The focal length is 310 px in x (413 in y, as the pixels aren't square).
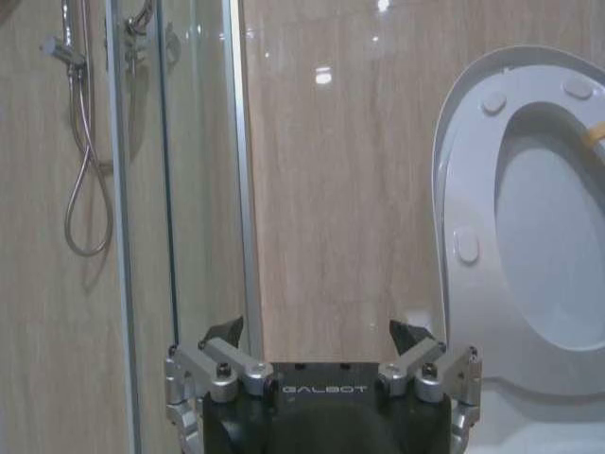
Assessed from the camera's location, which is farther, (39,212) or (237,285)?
(39,212)

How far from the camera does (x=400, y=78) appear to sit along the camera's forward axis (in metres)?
0.860

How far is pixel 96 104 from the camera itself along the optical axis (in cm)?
92.1

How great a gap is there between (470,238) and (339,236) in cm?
40.8

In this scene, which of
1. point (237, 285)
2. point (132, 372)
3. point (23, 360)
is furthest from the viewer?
point (23, 360)

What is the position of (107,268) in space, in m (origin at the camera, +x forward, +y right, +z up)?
(0.918, -0.587, -0.082)

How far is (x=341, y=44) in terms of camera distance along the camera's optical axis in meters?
0.878

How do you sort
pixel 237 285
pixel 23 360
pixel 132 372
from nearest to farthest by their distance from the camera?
pixel 132 372, pixel 237 285, pixel 23 360

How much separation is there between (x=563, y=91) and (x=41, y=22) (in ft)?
4.642

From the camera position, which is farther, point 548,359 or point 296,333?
point 296,333

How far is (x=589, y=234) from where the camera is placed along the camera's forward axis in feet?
1.745

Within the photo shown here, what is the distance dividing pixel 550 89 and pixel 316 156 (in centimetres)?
52.8

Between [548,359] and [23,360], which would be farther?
[23,360]

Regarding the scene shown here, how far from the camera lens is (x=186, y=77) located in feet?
2.008

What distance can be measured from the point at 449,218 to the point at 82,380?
1048mm

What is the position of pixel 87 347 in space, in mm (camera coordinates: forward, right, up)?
(919, -647, -260)

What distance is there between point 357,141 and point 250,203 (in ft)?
1.085

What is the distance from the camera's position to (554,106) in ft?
1.785

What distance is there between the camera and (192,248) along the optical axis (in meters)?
0.569

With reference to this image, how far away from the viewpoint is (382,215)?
2.816 feet

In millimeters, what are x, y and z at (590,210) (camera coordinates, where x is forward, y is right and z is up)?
(536, 502, 28)

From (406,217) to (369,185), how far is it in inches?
4.82

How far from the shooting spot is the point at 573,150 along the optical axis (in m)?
0.556
